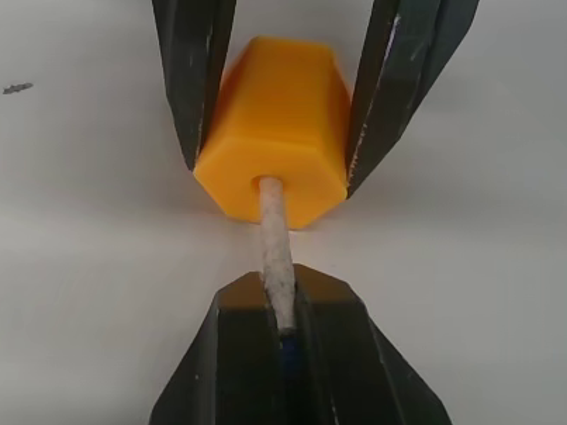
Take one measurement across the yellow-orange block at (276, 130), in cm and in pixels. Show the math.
Physical span ≈ 2.7 cm
Edge pixels: (214, 120), (346, 143)
Apparent span = √((346 − 214)² + (143 − 120)²) = 134 px
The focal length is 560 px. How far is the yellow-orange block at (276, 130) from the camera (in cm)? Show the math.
Depth = focal length × physical span / apparent span = 560 × 2.7 / 134 = 11.3 cm
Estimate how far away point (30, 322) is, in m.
0.115
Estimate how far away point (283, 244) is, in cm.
10.1
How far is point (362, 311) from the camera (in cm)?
7.6
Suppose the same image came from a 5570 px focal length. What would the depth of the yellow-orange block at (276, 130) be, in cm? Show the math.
Depth = focal length × physical span / apparent span = 5570 × 2.7 / 134 = 112.2 cm
